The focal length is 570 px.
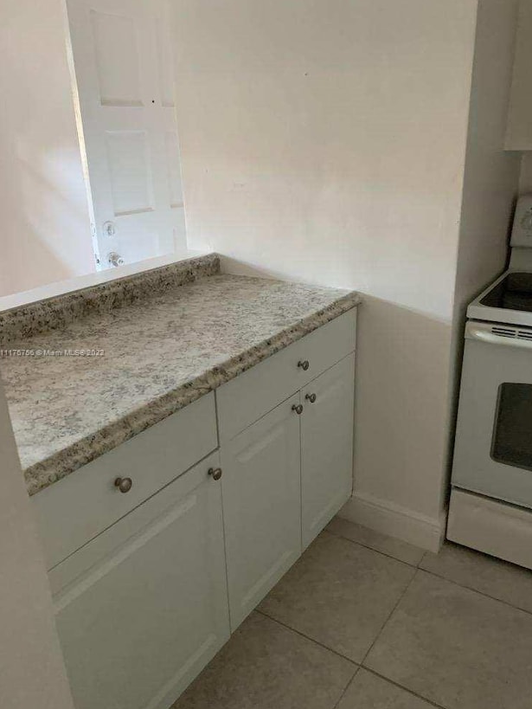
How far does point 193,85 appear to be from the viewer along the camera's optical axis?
188cm

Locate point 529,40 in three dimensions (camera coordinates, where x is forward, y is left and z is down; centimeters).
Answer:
(171, -80, -95)

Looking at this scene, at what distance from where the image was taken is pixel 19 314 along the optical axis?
1436mm

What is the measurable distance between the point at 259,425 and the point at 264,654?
2.26 ft

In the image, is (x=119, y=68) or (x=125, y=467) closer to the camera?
(x=125, y=467)

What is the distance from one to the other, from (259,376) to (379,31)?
991 millimetres

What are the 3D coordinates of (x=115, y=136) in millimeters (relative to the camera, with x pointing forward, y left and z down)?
(2635, 699, -1012)

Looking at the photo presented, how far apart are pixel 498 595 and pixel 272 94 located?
1702mm

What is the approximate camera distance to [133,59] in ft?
8.62

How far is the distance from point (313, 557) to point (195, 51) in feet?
5.69

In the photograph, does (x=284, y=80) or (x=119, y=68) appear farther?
(x=119, y=68)

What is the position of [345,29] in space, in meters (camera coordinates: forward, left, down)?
(1.58, -0.22, -0.91)

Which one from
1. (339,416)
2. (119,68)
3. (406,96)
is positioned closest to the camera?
(406,96)

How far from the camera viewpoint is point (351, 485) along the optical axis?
2.06 metres

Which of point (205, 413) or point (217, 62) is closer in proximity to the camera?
point (205, 413)

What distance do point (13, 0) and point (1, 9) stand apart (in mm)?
119

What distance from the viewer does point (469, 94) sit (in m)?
1.46

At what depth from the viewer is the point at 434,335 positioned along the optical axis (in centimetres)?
172

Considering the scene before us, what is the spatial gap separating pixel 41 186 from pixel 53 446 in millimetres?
2693

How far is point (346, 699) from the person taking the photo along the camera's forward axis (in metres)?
1.47

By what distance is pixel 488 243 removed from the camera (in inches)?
73.3

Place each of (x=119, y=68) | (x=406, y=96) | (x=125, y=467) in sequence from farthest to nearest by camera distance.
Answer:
(x=119, y=68) → (x=406, y=96) → (x=125, y=467)

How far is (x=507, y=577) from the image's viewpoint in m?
1.83
